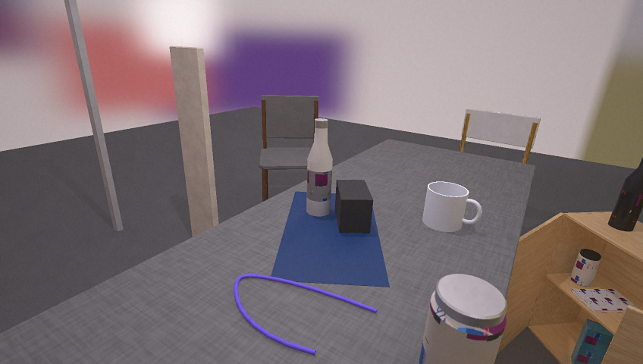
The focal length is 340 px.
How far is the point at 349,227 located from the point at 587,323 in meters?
1.246

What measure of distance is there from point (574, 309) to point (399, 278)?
150.1 centimetres

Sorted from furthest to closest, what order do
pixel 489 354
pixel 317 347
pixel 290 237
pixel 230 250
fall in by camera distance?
pixel 290 237 → pixel 230 250 → pixel 317 347 → pixel 489 354

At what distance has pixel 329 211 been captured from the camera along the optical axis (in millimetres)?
855

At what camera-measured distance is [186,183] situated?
6.699ft

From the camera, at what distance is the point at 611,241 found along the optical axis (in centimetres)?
120.8

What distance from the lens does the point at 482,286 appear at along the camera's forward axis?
37.8 cm

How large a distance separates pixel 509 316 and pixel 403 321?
44.36 inches

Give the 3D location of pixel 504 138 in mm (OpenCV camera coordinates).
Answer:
(1137, -271, 2138)

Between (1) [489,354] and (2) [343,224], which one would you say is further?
(2) [343,224]

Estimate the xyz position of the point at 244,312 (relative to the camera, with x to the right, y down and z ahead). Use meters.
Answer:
(-0.117, 0.199, 0.524)

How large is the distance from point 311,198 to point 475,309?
1.720ft

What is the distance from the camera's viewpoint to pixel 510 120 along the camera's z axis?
2.091 meters

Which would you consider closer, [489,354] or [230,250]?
[489,354]

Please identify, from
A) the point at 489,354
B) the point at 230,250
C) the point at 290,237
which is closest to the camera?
the point at 489,354

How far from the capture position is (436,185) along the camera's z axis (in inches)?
33.13

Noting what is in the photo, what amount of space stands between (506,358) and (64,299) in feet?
6.748

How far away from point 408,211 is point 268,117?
1.831 meters

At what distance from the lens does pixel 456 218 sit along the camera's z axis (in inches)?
30.75

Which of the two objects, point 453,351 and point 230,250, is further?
point 230,250

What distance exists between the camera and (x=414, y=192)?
1.003m

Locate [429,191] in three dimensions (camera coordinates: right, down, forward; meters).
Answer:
(0.250, 0.022, 0.795)

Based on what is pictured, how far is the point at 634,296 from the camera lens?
54.22 inches
